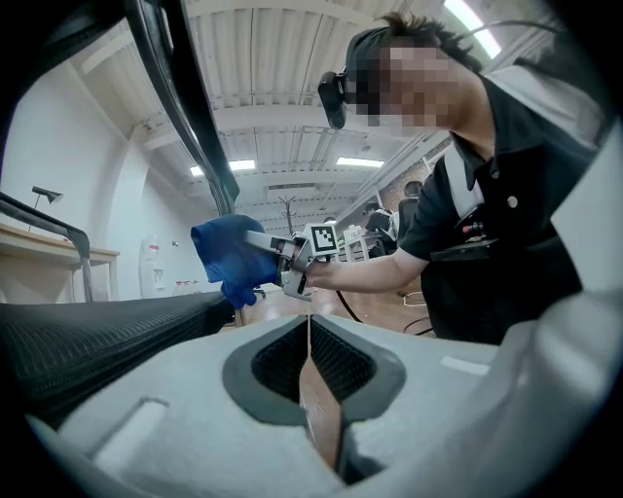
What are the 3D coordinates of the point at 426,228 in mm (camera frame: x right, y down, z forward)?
(257, -38, 272)

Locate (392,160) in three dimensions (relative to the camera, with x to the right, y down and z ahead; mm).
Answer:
(2168, -2222, 3239)

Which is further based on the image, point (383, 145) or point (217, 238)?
point (383, 145)

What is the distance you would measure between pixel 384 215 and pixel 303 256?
70.43 inches

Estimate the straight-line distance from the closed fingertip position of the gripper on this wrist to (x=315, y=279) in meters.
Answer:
0.20

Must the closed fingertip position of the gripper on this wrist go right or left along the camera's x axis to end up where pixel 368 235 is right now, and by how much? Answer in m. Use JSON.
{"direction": "right", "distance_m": 0.828}

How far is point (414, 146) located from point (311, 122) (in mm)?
2466

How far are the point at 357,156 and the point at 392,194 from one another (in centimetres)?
156.4

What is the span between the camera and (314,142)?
2.84m

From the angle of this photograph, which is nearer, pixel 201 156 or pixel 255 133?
pixel 201 156

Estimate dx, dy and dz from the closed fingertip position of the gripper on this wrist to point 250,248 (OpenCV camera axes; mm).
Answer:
(-116, -47, 143)

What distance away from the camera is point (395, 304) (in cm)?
106.7

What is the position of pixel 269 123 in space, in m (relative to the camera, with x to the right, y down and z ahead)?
(-0.666, -1.987, 1.919)

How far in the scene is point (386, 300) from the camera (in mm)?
1237

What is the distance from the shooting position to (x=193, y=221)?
349.0cm

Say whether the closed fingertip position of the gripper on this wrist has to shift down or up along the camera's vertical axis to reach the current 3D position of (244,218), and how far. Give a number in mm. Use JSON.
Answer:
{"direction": "up", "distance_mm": 104}

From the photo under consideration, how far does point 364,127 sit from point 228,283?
327.2 cm

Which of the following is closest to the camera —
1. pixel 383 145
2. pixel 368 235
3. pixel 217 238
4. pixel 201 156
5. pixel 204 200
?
pixel 201 156

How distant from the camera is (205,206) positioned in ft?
13.86

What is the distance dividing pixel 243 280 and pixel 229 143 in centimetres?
343.3

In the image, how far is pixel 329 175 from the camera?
4.00 metres

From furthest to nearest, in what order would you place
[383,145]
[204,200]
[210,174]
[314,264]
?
1. [204,200]
2. [383,145]
3. [314,264]
4. [210,174]

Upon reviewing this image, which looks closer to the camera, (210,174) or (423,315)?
(210,174)

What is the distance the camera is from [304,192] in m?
4.54

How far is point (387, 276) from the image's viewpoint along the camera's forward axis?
1.059 feet

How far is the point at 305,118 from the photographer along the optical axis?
6.525 ft

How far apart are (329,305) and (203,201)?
189.39 inches
